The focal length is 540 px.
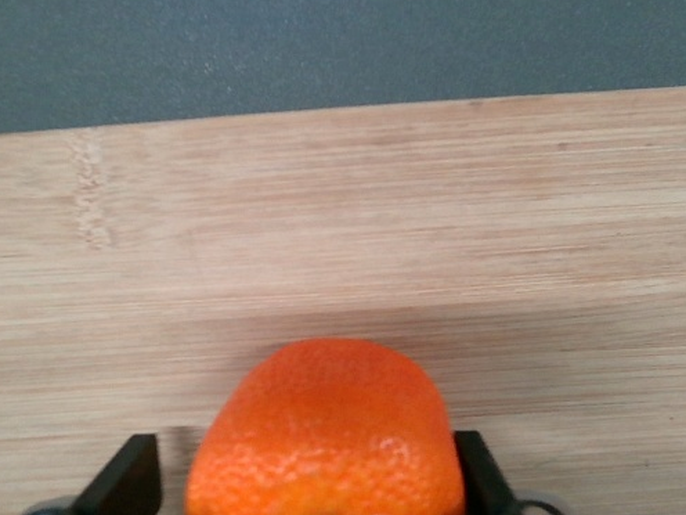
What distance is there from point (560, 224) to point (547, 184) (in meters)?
0.012

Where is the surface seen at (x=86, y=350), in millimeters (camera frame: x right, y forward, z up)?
(-77, 160, -28)

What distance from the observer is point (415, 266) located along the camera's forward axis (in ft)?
0.509

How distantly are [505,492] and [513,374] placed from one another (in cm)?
4.6

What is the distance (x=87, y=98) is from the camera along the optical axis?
0.161 meters

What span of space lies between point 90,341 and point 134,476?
0.153 feet

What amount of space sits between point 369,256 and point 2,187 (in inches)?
4.31

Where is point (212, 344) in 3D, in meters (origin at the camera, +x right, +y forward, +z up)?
(-0.039, 0.159, -0.026)

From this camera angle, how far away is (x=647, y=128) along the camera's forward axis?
0.150 metres

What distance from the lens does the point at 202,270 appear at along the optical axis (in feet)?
0.515

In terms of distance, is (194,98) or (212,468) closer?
(212,468)

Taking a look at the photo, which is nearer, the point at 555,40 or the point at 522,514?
the point at 522,514

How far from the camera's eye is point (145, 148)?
154 millimetres

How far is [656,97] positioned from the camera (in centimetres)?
15.0

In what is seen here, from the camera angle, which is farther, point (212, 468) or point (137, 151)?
point (137, 151)

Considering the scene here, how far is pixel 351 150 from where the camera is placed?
153 mm

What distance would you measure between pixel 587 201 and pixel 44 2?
168 millimetres

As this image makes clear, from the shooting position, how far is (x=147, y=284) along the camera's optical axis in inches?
6.21

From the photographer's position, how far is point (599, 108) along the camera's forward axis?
150 mm

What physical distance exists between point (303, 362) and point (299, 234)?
4.2 centimetres

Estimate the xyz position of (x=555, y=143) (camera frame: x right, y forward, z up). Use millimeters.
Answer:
(60, 151, 32)
